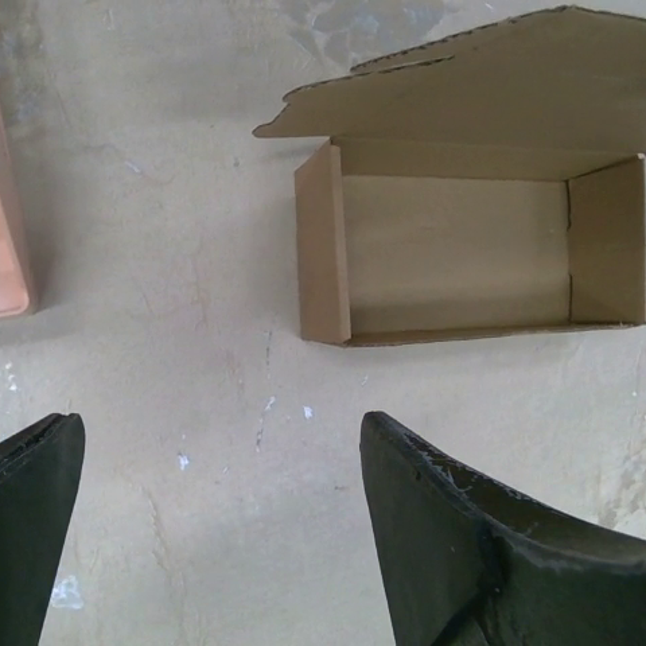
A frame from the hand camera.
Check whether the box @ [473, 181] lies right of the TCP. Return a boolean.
True
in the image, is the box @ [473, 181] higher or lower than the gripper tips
In the image, the box @ [473, 181] appears higher than the gripper tips.
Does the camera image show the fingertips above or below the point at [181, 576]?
In the camera image, the fingertips are above the point at [181, 576].
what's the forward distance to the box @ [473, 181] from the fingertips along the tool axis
I'd say 20.9 centimeters.
